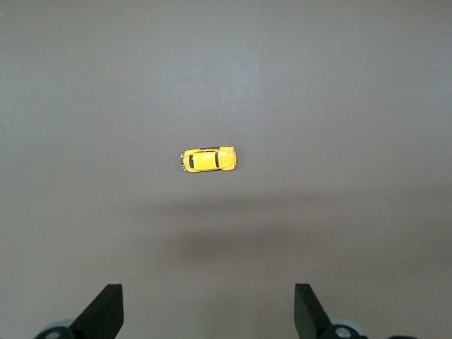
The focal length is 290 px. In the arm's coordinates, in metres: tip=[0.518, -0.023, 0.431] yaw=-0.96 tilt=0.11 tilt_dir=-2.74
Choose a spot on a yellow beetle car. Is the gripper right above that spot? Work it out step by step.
Yellow beetle car: pixel (221, 158)
Going straight down, the gripper lands at: (227, 168)
Gap right in the picture: about -0.011 m
Gap up in the picture: about 0.021 m
Picture right, in the arm's axes = (cos(yaw), sin(yaw)) = (cos(-0.96), sin(-0.96)) = (0.574, -0.819)
Picture up, in the arm's axes = (-sin(yaw), cos(yaw)) = (0.819, 0.574)
Move = gap right * picture right + gap up * picture up = -0.011 * (0.574, -0.819) + 0.021 * (0.819, 0.574) = (0.011, 0.021) m
New position = tip + move = (0.518, -0.023) + (0.011, 0.021) = (0.529, -0.002) m
Length of the move = sqrt(0.011^2 + 0.021^2) = 0.024 m
Lined up (within 0.02 m)? 0.024 >= 0.02, so no
